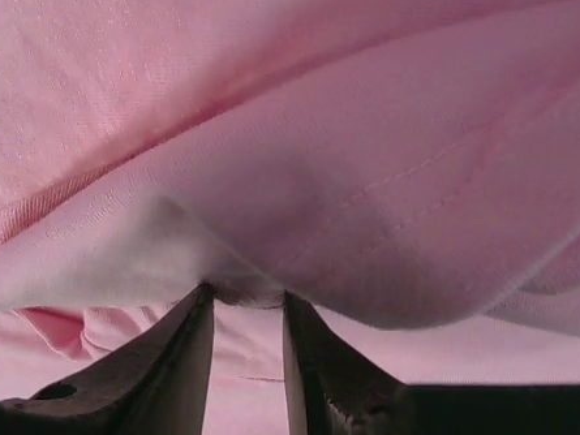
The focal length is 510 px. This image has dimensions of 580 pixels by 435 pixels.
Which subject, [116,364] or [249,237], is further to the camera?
[249,237]

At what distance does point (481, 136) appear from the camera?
3.65 inches

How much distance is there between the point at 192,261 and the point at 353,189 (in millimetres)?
51

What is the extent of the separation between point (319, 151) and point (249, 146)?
0.014 m

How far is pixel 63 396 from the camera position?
0.069 m

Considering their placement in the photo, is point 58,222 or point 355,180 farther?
point 58,222

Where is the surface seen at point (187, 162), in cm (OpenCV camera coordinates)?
(-2.1, -1.1, 10.5)

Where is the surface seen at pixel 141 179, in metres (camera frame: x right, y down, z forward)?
(-0.032, -0.008, 0.108)

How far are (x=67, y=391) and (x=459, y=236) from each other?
0.069 metres

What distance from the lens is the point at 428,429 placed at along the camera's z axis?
0.105 ft

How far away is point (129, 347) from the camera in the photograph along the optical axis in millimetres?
95

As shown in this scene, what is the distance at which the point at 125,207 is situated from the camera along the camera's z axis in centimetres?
11.2

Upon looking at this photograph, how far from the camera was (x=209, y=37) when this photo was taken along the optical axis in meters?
0.099

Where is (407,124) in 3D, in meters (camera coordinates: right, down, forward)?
(0.021, -0.017, 0.095)

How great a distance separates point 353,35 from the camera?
0.097 meters

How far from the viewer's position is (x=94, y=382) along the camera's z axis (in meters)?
0.077

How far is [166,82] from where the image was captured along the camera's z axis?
0.348 ft

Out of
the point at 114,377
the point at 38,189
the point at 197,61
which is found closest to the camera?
the point at 114,377

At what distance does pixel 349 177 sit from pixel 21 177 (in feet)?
0.267

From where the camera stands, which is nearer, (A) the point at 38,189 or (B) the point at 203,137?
(B) the point at 203,137

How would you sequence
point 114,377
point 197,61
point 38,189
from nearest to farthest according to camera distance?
point 114,377
point 197,61
point 38,189

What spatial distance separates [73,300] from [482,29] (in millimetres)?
118

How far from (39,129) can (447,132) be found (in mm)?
88
